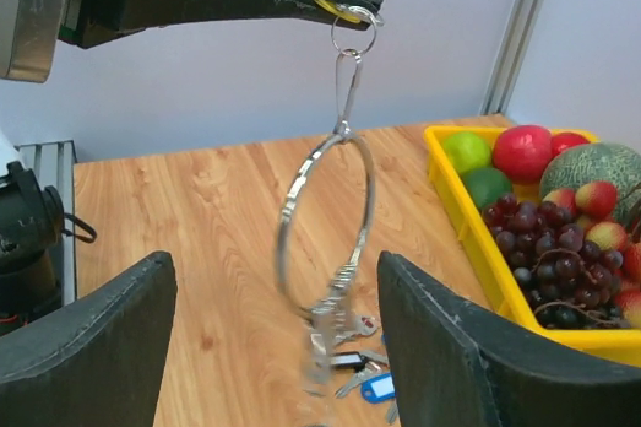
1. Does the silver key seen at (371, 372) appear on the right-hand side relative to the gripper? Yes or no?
yes
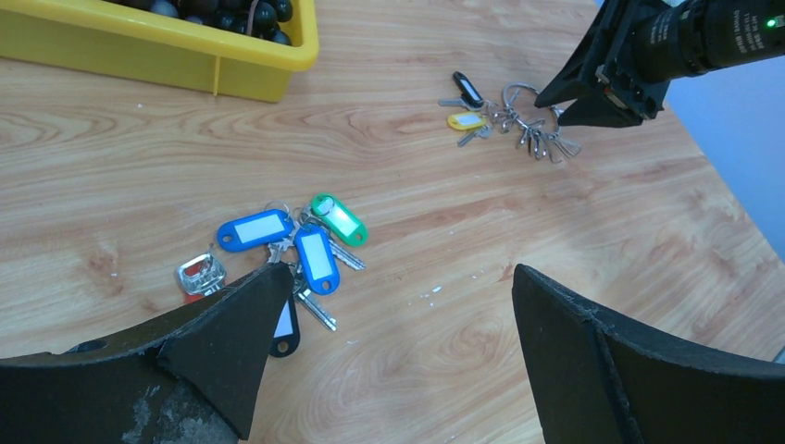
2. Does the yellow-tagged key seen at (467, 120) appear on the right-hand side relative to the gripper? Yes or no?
yes
